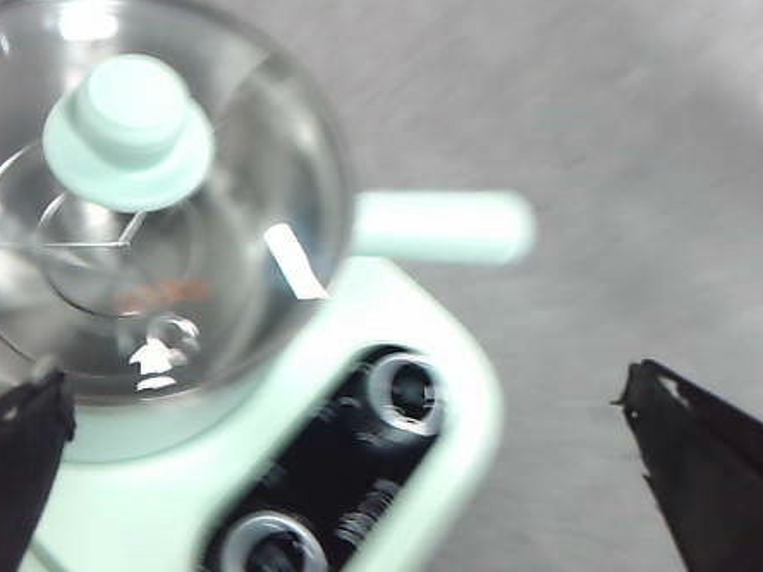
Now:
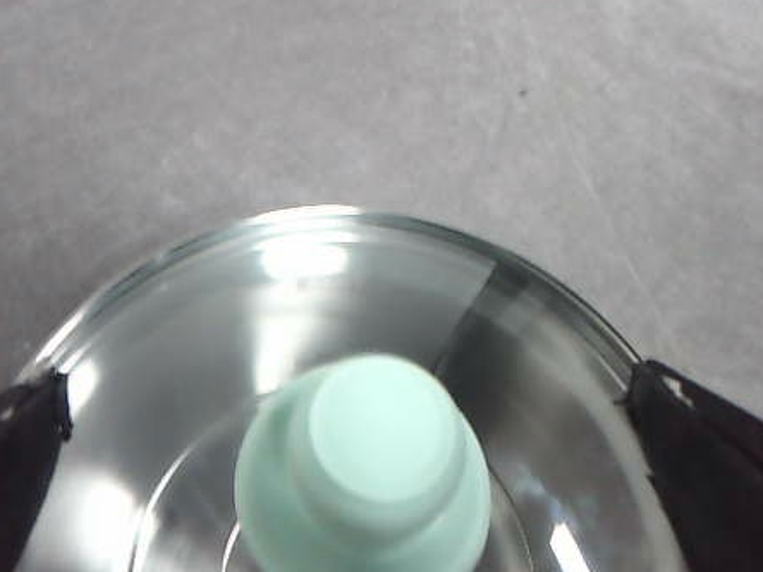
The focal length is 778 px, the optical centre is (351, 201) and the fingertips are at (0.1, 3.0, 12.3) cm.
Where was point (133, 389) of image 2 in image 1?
out of view
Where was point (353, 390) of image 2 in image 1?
[119, 71]
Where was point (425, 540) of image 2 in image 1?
[167, 164]
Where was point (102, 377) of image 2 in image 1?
out of view
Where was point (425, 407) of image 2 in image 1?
[165, 82]
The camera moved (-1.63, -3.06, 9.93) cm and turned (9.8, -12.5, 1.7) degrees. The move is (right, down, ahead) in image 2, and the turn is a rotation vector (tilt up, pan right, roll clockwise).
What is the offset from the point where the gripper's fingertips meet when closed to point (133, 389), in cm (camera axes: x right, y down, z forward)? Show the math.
Match in image 1: out of view, so can't triangulate
Estimated depth ≈ 19.0 cm
Right of the camera = (x - centre x) * depth / focal length = (133 - 351) * 19.0 / 778 = -5.3 cm
Down from the camera = (y - centre y) * depth / focal length = (389 - 201) * 19.0 / 778 = 4.6 cm
Offset = (right, down, depth) - fingertips = (-5.3, 4.6, 19.0) - (0.1, 3.0, 12.3) = (-5.4, 1.6, 6.7) cm
If I closed now, would that point be between the fingertips? no
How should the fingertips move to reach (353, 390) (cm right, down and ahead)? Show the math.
Match in image 1: (119, 71)
Lens distortion: small
With the camera's turn undone = (119, 71) rotated by (-9.8, 12.5, -1.7) degrees = (296, 212)
Disparity in y = 212 - 390 = -178 px
Pixels from centre = 212 - 201 = 11 px
Depth = (focal length * move down - pixels from centre * move ahead) / disparity = (778 * (-3.06) - 11 * 9.93) / (-178) = (-2380.68 - 109.23) / (-178) = -2489.91 / (-178) = 14.0 cm
Right of the camera = (x - centre x) * depth / focal length = (353 - 351) * 14.0 / 778 = 0.0 cm
Down from the camera = (y - centre y) * depth / focal length = (390 - 201) * 14.0 / 778 = 3.4 cm
Offset = (right, down, depth) - fingertips = (0.0, 3.4, 14.0) - (0.1, 3.0, 12.3) = (-0.1, 0.4, 1.7) cm
If I closed now, would that point be between the fingertips? maybe
